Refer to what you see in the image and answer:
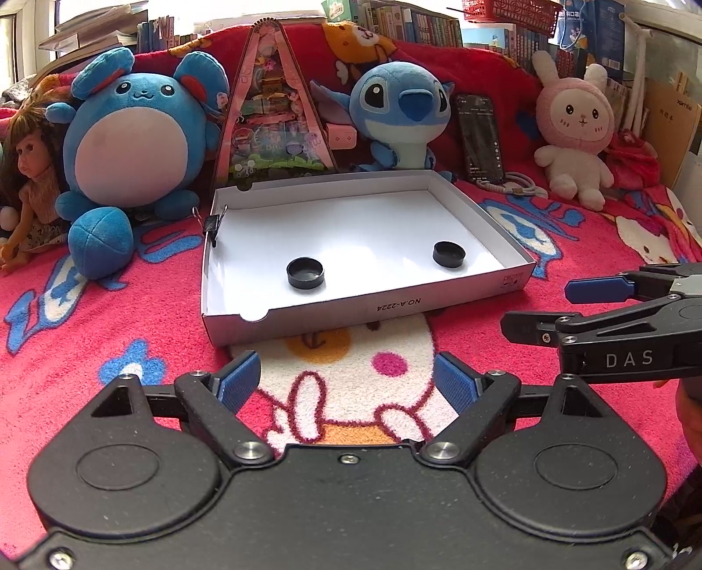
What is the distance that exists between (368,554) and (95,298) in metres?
0.343

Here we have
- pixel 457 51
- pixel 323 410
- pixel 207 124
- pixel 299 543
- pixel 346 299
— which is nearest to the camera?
pixel 299 543

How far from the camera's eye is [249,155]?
39.8 cm

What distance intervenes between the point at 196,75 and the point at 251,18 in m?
0.338

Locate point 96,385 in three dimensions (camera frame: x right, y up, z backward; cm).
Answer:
(-19.7, -8.5, -18.9)

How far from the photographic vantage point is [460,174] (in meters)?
0.535

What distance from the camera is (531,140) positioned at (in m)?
0.539

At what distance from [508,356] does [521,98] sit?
0.526 meters

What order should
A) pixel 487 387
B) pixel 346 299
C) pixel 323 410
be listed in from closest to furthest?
1. pixel 487 387
2. pixel 323 410
3. pixel 346 299

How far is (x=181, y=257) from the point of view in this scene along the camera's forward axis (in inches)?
12.41

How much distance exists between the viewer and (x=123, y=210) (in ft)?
1.143

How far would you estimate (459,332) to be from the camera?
260 millimetres

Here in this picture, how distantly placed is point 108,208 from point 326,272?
250 millimetres

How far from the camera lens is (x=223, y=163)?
0.389m

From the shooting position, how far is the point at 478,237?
0.368 metres

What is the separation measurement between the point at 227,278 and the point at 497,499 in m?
0.286

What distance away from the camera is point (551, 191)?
50.6cm

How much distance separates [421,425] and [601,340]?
13.0 cm

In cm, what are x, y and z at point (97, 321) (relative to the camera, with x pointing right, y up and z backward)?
(-23.7, -4.3, -23.9)

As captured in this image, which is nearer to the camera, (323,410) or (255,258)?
(323,410)

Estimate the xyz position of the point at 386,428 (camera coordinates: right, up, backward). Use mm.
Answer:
(24, -97, -193)

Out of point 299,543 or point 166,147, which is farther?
point 166,147

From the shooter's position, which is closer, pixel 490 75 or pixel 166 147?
pixel 166 147
